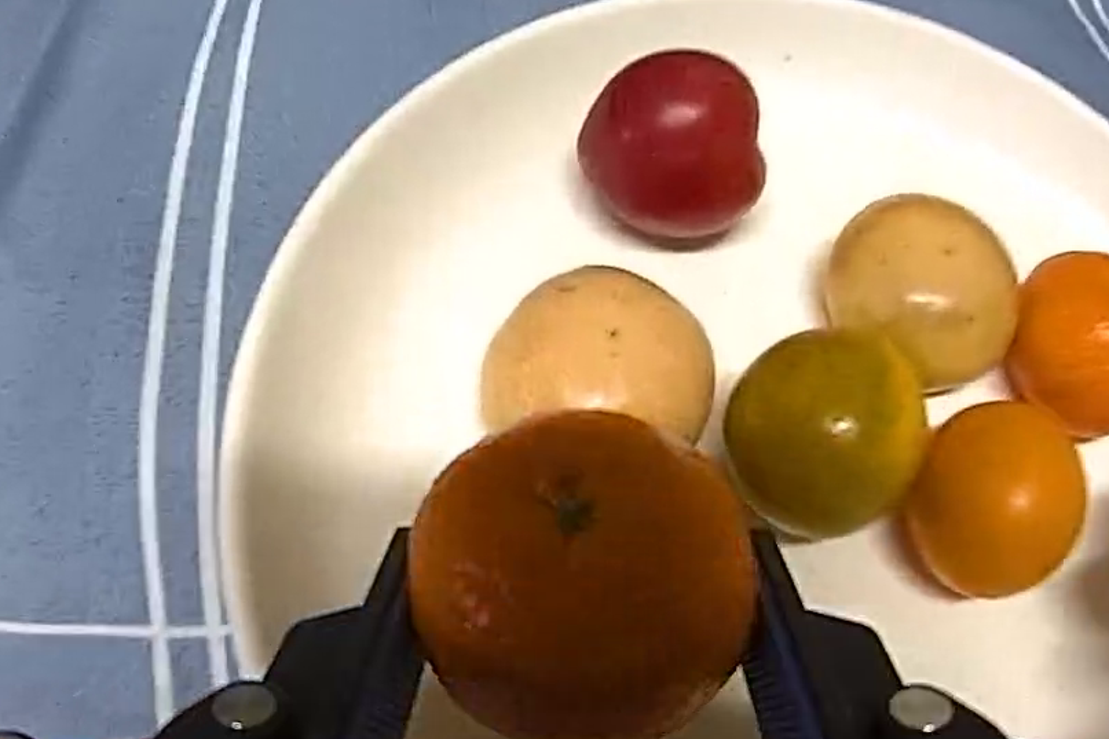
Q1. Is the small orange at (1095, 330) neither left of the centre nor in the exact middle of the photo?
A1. yes

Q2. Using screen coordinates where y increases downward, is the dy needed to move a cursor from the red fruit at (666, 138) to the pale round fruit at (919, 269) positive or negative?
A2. positive

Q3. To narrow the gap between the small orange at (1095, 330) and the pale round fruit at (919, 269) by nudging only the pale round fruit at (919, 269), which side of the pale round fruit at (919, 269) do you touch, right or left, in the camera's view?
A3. left

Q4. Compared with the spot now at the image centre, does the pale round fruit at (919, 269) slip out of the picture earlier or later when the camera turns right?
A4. later

